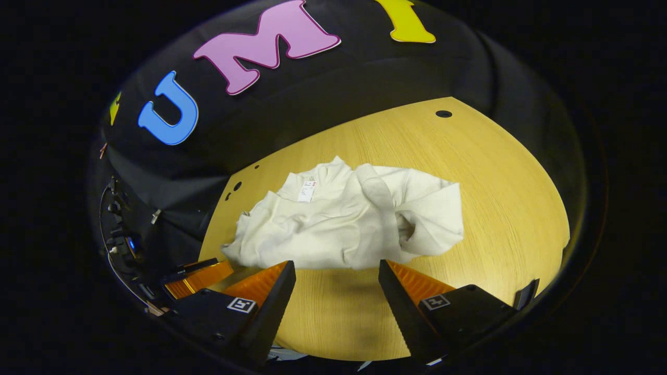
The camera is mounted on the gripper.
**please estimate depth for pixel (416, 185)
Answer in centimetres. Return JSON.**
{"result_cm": 28.6}

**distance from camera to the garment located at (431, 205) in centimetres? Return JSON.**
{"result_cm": 24.0}

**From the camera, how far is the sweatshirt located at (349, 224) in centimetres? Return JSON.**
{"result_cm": 30.6}

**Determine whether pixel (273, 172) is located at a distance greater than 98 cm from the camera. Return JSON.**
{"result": false}

